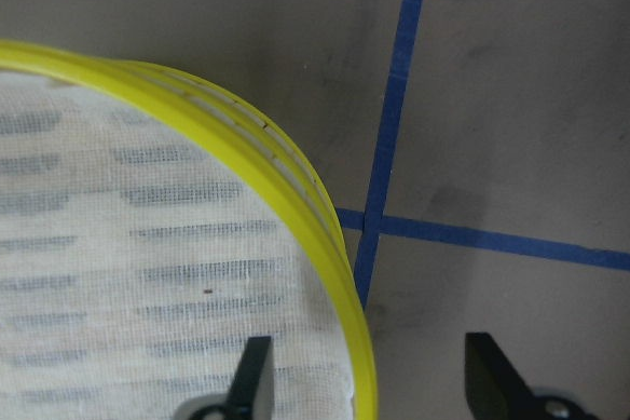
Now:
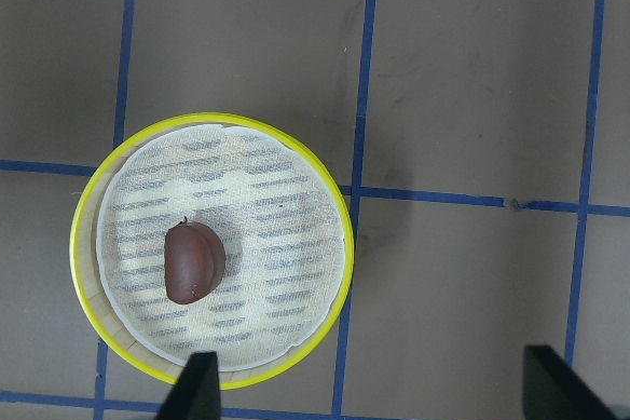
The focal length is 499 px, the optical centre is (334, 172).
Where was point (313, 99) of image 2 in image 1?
[305, 34]
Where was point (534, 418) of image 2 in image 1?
on the gripper
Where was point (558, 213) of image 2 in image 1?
out of view
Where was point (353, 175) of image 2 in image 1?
[370, 192]
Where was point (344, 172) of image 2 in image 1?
[354, 185]
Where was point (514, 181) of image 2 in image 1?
out of view
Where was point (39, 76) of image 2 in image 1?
out of view
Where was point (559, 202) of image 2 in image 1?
out of view
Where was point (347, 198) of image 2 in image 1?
[356, 237]
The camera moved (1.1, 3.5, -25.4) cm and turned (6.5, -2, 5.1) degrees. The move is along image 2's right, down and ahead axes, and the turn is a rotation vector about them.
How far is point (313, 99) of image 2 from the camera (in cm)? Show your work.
In image 1: (305, 34)
Lens distortion: small
Without the rotation = (305, 34) rotated by (-6.5, 2, -5.1) degrees = (314, 96)
Disparity in y = 96 - 99 = -3 px, too small to triangulate
Estimated depth ≈ 51.1 cm
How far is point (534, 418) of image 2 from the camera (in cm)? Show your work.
In image 1: it moves with the camera, so can't triangulate
Estimated depth ≈ 13.8 cm
